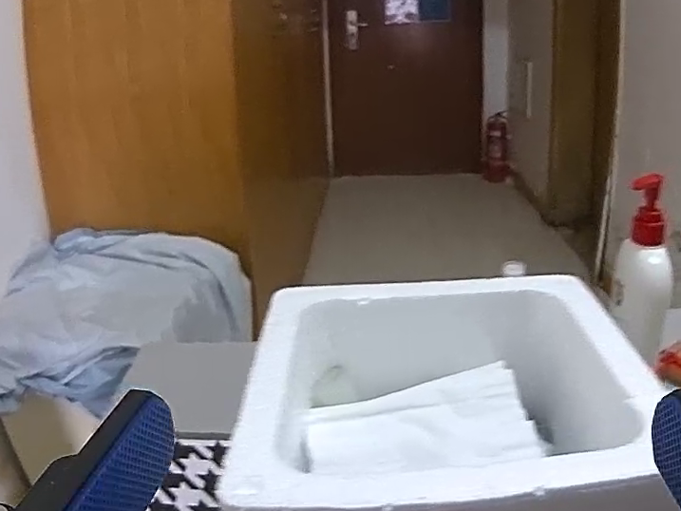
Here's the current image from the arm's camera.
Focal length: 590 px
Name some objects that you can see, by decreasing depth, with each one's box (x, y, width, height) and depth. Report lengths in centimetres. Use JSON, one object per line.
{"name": "red fire extinguisher", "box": [482, 113, 28, 70], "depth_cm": 380.9}
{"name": "white pump bottle", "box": [612, 175, 62, 193], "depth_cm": 41.6}
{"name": "white cloth", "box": [306, 363, 243, 113], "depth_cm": 29.1}

